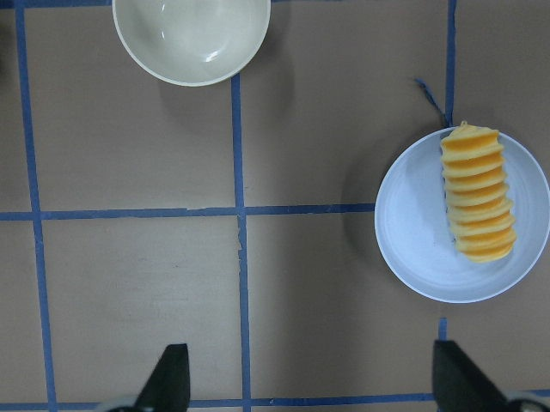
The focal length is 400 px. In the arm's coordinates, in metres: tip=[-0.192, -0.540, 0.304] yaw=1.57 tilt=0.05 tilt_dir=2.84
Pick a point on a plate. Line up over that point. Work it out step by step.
Plate: pixel (412, 232)
Where the gripper would land: (285, 239)
Error right in the picture ≈ 0.149 m
Error up in the picture ≈ 0.006 m
Picture right, in the arm's axes = (cos(yaw), sin(yaw)) = (cos(1.57), sin(1.57)) = (0.001, 1.000)
Picture up, in the arm's axes = (-sin(yaw), cos(yaw)) = (-1.000, 0.001)
Move = error right × picture right + error up × picture up = 0.149 × (0.001, 1.000) + 0.006 × (-1.000, 0.001) = (-0.006, 0.149) m
Goal = tip + move = (-0.192, -0.540) + (-0.006, 0.149) = (-0.198, -0.391) m
Length of the move = √((-0.006)² + 0.149²) = 0.149 m
Lined up before moving (within 0.02 m)? 0.149 ≥ 0.02, so no
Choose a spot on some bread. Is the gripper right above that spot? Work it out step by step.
Bread: pixel (477, 194)
Where the gripper would land: (285, 239)
Error right in the picture ≈ 0.199 m
Error up in the picture ≈ 0.051 m
Picture right, in the arm's axes = (cos(yaw), sin(yaw)) = (cos(1.57), sin(1.57)) = (0.001, 1.000)
Picture up, in the arm's axes = (-sin(yaw), cos(yaw)) = (-1.000, 0.001)
Move = error right × picture right + error up × picture up = 0.199 × (0.001, 1.000) + 0.051 × (-1.000, 0.001) = (-0.051, 0.199) m
Goal = tip + move = (-0.192, -0.540) + (-0.051, 0.199) = (-0.243, -0.341) m
Length of the move = √((-0.051)² + 0.199²) = 0.205 m
Lined up (within 0.02 m)? 0.205 ≥ 0.02, so no
